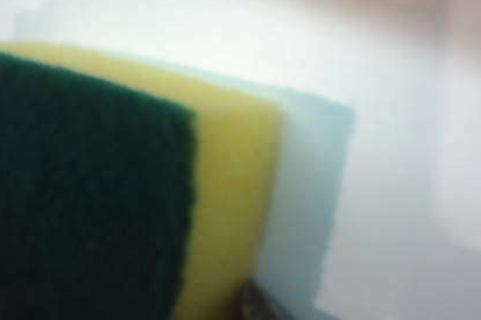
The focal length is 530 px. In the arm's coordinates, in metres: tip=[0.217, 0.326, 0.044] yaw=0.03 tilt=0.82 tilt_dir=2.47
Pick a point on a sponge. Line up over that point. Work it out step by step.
Sponge: at (99, 205)
Where the gripper would land: (113, 291)
Gap right in the picture ≈ 0.003 m
Gap up in the picture ≈ 0.018 m
Picture right, in the arm's axes = (cos(yaw), sin(yaw)) = (cos(0.03), sin(0.03)) = (1.000, 0.030)
Picture up, in the arm's axes = (-sin(yaw), cos(yaw)) = (-0.030, 1.000)
Move = gap right × picture right + gap up × picture up = 0.003 × (1.000, 0.030) + 0.018 × (-0.030, 1.000) = (0.002, 0.018) m
New position = tip + move = (0.217, 0.326) + (0.002, 0.018) = (0.219, 0.344) m
Length of the move = √(0.002² + 0.018²) = 0.018 m
Lined up to begin with (within 0.02 m)? 0.018 < 0.02, so yes
